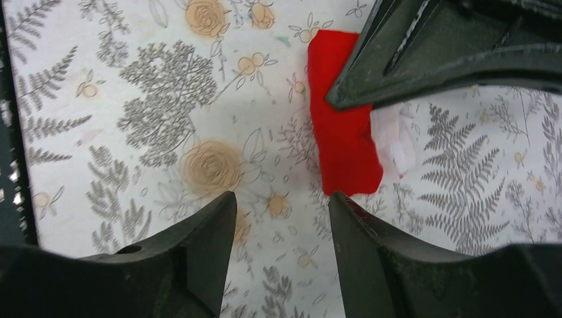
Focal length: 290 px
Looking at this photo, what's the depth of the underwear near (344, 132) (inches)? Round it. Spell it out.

seven inches

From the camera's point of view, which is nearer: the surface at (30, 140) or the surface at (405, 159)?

the surface at (30, 140)

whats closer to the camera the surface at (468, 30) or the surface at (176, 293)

the surface at (176, 293)

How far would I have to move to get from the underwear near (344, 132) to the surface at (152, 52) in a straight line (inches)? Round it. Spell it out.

five inches

